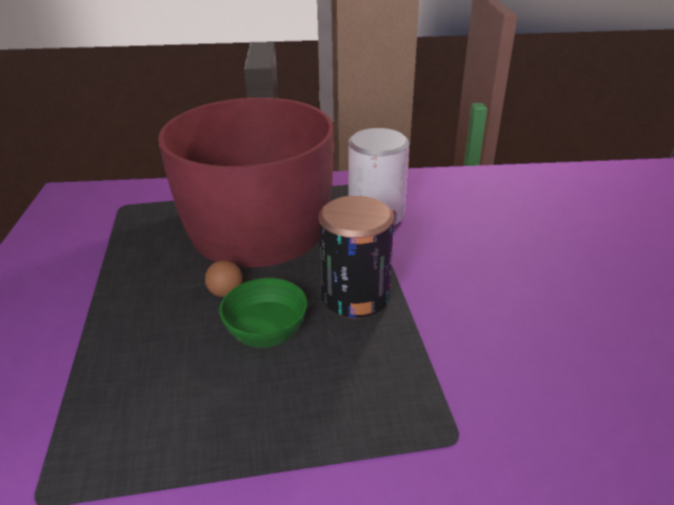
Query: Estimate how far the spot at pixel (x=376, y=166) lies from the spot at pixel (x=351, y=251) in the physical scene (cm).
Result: 17.3
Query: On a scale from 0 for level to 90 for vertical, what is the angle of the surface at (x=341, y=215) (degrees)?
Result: 0
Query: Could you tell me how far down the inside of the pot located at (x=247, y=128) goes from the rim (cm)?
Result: 13.4
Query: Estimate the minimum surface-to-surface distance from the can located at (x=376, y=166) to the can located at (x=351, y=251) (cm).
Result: 9.9
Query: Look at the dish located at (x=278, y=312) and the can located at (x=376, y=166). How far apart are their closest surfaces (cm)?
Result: 16.4
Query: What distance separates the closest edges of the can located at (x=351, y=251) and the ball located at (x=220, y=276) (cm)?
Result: 8.7
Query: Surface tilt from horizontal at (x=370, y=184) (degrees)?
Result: 90
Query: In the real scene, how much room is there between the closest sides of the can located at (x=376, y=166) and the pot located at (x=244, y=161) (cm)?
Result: 2.0
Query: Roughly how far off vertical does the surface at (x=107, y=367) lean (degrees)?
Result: 90
